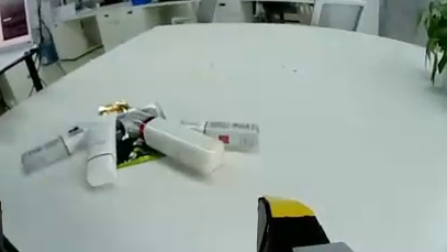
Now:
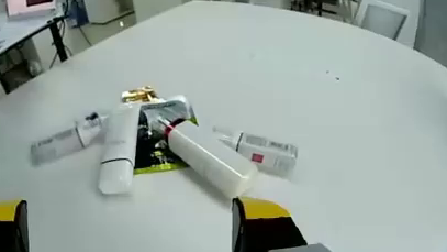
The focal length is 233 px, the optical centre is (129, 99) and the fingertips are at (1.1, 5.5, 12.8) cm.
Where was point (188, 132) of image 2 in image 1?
[161, 126]
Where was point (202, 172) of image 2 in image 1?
[178, 157]
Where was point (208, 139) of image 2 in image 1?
[178, 129]
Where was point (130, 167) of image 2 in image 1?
[113, 161]
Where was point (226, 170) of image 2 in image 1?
[197, 148]
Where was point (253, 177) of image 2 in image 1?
[222, 155]
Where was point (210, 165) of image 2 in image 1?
[182, 148]
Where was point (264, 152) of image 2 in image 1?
[228, 132]
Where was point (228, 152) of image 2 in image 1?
[198, 136]
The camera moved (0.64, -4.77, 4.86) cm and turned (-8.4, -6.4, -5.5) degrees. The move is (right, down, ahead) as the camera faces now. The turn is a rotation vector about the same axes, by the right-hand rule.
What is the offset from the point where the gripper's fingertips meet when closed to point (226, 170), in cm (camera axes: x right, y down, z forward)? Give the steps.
In image 1: (197, 148)
Lens distortion: too large to triangulate
Depth by eye ≈ 23.4 cm
Right of the camera ≈ 10.8 cm
Down from the camera ≈ 7.8 cm
From the fingertips = (right, down, depth) - fingertips = (10.8, 7.8, 23.4) - (1.1, 5.5, 12.8) = (9.7, 2.3, 10.6) cm
Between the fingers? no
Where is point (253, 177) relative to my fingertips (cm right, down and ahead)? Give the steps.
In image 1: (222, 155)
Lens distortion: too large to triangulate
Depth by eye ≈ 22.5 cm
Right of the camera ≈ 13.9 cm
Down from the camera ≈ 8.7 cm
From the fingertips = (right, down, depth) - fingertips = (13.9, 8.7, 22.5) - (1.1, 5.5, 12.8) = (12.8, 3.2, 9.7) cm
Between the fingers? no
